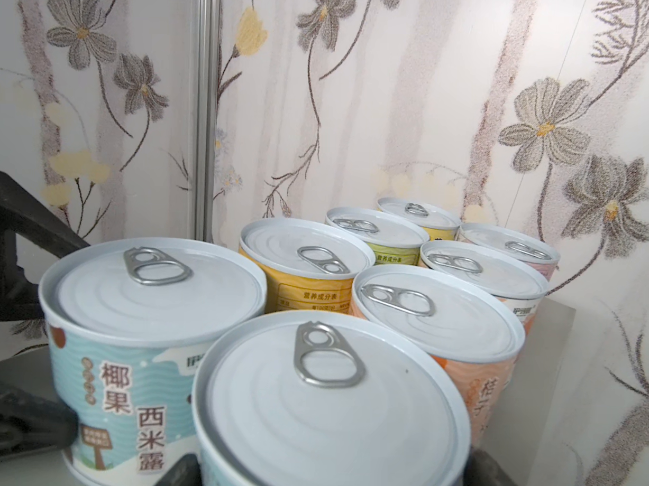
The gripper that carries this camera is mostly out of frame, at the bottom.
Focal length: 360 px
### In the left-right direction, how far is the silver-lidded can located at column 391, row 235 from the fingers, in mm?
43 mm to the right

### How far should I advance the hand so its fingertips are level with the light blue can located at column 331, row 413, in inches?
approx. 0.2 in

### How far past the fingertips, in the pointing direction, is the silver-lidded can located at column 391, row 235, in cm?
approx. 16.8 cm

